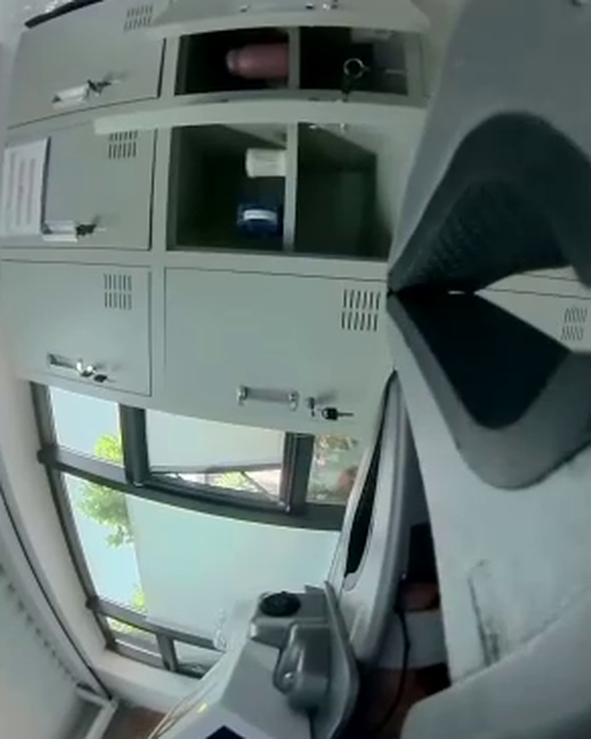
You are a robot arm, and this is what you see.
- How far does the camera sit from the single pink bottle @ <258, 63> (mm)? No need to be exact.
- Around 419 mm.
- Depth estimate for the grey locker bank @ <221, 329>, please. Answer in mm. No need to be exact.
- Around 529 mm.
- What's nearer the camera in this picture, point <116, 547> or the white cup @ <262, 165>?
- The white cup @ <262, 165>.
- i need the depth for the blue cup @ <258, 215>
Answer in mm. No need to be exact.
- Around 500 mm.
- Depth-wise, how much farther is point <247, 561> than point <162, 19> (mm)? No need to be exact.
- Around 1612 mm.
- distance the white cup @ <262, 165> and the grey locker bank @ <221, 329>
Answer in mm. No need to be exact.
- Around 320 mm.
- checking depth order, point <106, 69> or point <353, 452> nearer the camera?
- Point <106, 69>.
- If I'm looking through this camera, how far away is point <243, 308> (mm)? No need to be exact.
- Around 516 mm.
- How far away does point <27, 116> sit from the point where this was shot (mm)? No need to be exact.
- Around 359 mm.
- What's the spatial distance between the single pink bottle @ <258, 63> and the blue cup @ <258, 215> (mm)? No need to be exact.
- Around 338 mm.
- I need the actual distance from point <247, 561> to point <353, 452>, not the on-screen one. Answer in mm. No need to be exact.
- Around 1033 mm.
